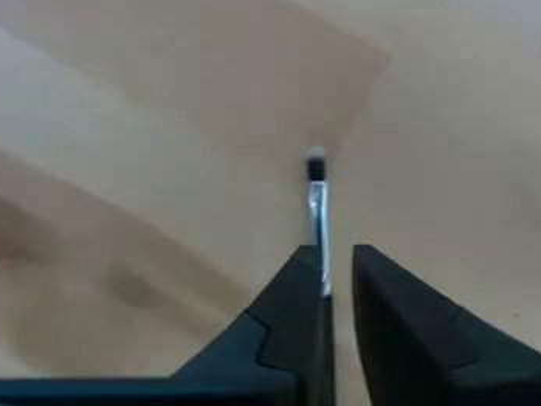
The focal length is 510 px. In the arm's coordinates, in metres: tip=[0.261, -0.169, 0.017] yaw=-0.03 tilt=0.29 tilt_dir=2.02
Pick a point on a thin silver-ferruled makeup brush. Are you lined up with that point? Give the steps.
Thin silver-ferruled makeup brush: at (315, 205)
Going straight down, the gripper lands at: (349, 242)
Gap right in the image ≈ -0.009 m
Gap up in the image ≈ 0.011 m
Image right, in the arm's axes = (cos(yaw), sin(yaw)) = (cos(-0.03), sin(-0.03)) = (1.000, -0.030)
Image up, in the arm's axes = (-sin(yaw), cos(yaw)) = (0.030, 1.000)
Move = gap right × image right + gap up × image up = -0.009 × (1.000, -0.030) + 0.011 × (0.030, 1.000) = (-0.009, 0.011) m
Goal = tip + move = (0.261, -0.169) + (-0.009, 0.011) = (0.252, -0.158) m
Length of the move = √((-0.009)² + 0.011²) = 0.014 m
Lined up (within 0.02 m)? 0.014 < 0.02, so yes
